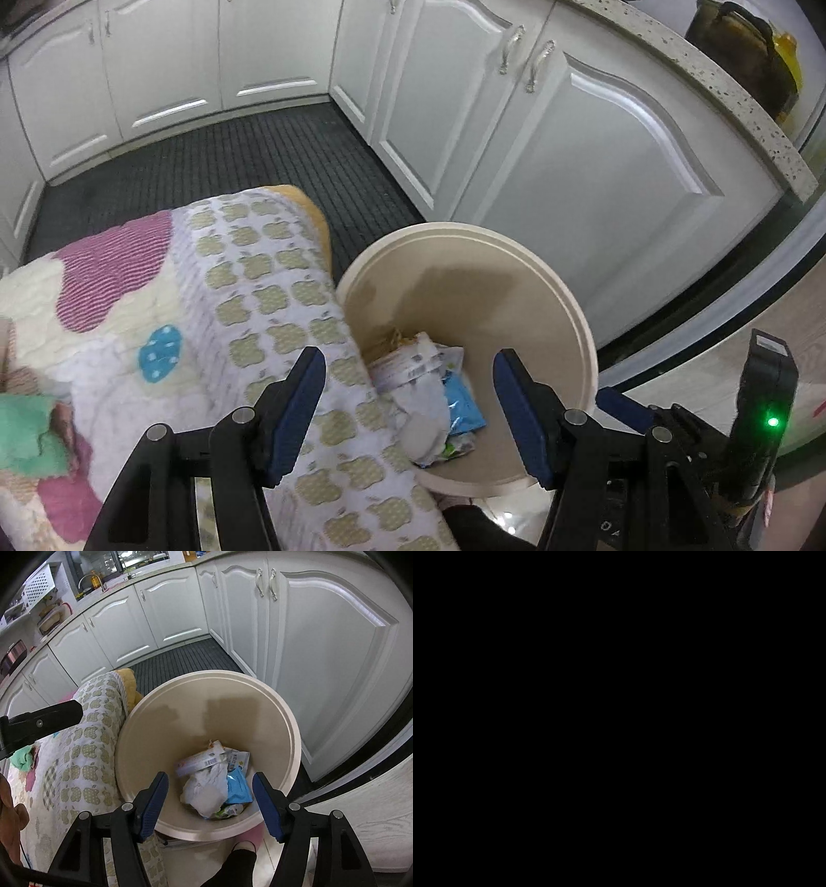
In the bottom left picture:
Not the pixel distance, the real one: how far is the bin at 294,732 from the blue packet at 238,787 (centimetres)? Measured in 3D, the distance from the bin at 294,732 to the blue packet at 238,787 is 20.0cm.
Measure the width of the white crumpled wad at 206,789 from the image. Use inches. Measured across, the white crumpled wad at 206,789 comes to 3.9in.
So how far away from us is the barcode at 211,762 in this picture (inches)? From where the picture was taken, the barcode at 211,762 is about 14.4in away.
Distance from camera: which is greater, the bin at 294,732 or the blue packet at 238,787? As for the bin at 294,732 and the blue packet at 238,787, the farther away is the blue packet.
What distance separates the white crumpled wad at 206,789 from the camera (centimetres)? In this image, the depth of the white crumpled wad at 206,789 is roughly 33.4cm.
